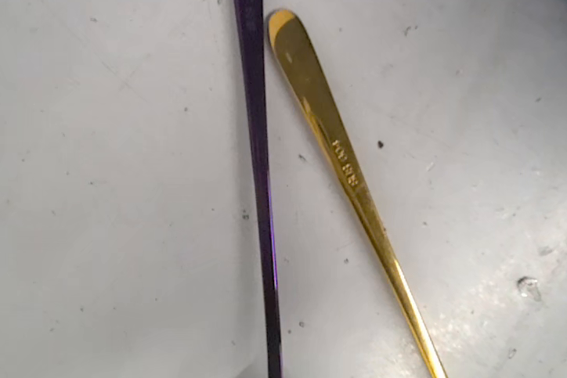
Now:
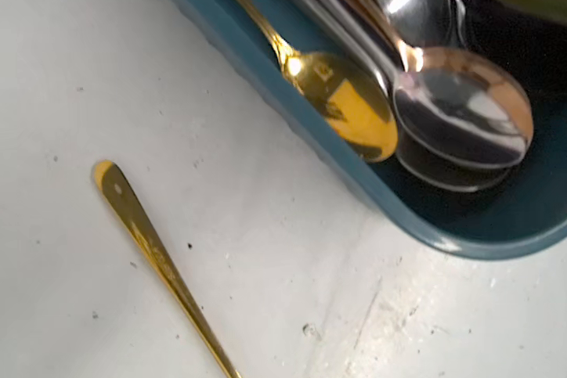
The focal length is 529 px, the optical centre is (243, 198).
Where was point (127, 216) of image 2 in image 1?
[302, 92]
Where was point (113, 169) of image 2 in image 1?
[293, 24]
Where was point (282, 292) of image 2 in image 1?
[499, 227]
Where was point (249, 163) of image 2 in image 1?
[485, 38]
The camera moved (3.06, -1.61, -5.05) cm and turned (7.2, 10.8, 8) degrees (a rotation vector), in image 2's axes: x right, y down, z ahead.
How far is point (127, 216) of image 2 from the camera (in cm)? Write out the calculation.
Same point in image 1: (302, 92)
Lens distortion: small, but non-square pixels can throw off triangulation
Depth ≈ 20.5 cm
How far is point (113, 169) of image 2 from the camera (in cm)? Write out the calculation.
Same point in image 1: (293, 24)
Lens distortion: small, but non-square pixels can throw off triangulation
Depth ≈ 20.4 cm
